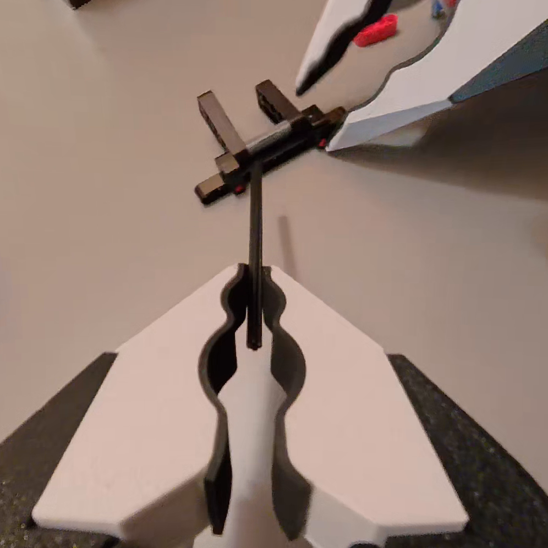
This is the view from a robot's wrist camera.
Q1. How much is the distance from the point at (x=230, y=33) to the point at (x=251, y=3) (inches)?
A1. 1.2 inches

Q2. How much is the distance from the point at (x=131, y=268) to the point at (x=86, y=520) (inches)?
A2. 6.5 inches

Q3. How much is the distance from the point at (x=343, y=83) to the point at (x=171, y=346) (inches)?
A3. 8.1 inches

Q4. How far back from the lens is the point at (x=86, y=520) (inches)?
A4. 2.3 inches

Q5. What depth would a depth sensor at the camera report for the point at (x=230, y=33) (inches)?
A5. 11.5 inches

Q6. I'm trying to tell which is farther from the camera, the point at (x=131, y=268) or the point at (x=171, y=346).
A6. the point at (x=131, y=268)

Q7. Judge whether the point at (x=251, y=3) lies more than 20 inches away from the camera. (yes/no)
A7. no

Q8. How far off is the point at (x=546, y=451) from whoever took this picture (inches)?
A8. 5.9 inches

